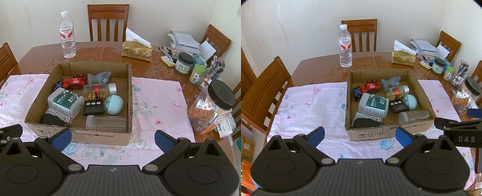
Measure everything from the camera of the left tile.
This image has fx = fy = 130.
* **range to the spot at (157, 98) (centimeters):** 41
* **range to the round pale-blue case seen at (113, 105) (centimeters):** 33
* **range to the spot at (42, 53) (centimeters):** 59
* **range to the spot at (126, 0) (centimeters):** 96
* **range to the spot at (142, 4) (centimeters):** 99
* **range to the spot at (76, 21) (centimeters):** 109
